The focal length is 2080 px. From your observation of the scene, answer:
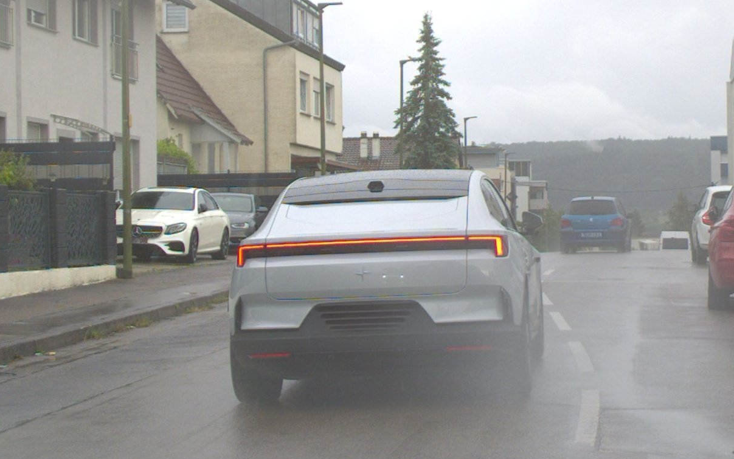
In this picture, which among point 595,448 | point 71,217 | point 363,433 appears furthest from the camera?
point 71,217

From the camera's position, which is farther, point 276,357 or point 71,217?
point 71,217

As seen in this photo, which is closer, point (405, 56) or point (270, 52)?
point (405, 56)

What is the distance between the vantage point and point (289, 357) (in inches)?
500

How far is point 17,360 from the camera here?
18989 mm

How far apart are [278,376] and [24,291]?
1425 centimetres

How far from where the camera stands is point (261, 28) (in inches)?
2712

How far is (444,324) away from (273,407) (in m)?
1.15

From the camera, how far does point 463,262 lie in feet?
41.5

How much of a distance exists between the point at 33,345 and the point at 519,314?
304 inches

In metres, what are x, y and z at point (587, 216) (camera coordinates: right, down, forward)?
(5.74, -0.34, 54.10)

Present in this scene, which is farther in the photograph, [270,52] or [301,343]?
[270,52]

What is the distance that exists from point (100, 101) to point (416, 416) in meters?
31.4

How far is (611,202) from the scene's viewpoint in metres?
54.3

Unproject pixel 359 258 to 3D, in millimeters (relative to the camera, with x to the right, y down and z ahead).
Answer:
(-43, 177, 12715)

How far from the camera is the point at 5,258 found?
25.9 meters

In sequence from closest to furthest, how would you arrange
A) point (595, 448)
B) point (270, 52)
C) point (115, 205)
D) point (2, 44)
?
point (595, 448) → point (115, 205) → point (2, 44) → point (270, 52)

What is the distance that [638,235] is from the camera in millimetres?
53882

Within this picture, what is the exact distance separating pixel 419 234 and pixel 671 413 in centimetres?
197

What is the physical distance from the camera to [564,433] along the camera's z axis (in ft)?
39.6

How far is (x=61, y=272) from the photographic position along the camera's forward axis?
2800cm

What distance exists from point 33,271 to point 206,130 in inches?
1461

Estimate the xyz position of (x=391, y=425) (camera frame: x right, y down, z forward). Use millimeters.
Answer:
(150, 1164, 12497)
